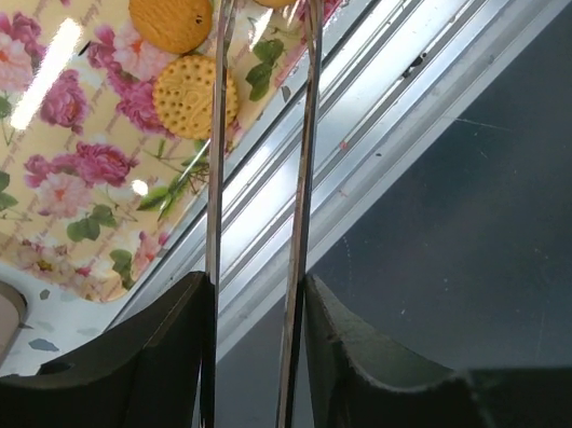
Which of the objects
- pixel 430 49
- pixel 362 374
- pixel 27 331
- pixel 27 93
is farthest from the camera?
pixel 27 331

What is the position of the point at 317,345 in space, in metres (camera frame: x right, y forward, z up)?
(0.007, 0.096, -0.030)

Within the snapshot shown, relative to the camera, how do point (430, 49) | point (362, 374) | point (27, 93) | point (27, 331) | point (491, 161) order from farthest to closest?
point (27, 331), point (491, 161), point (430, 49), point (27, 93), point (362, 374)

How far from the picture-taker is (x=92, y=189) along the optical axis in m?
0.263

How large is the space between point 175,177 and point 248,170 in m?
0.047

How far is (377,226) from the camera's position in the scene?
0.302 meters

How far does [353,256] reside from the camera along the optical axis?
0.312 m

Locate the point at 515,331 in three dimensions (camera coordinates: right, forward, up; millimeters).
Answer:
(200, 370, -103)

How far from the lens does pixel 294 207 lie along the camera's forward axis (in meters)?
0.290

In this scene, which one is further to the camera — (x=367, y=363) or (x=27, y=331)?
(x=27, y=331)

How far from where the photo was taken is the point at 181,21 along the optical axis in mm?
217

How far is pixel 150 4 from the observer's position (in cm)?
21.2

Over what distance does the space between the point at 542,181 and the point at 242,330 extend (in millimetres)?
248

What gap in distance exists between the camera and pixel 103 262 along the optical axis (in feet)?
0.957

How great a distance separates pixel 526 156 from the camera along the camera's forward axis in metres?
0.288

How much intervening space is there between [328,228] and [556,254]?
0.187m

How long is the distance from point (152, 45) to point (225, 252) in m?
0.144

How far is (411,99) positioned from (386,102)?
16mm

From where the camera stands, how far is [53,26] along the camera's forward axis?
0.711 feet

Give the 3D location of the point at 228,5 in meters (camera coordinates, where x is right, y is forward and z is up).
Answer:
(-0.031, 0.220, 0.110)

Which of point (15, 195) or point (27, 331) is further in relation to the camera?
point (27, 331)

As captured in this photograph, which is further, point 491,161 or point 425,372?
point 491,161

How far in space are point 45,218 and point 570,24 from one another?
0.347 metres
